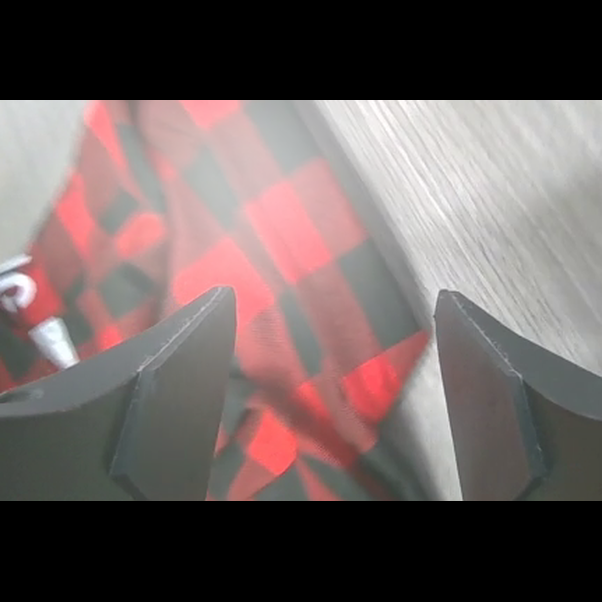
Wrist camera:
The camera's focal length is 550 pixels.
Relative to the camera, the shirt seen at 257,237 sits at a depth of 231mm.
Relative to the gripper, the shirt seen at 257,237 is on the left.
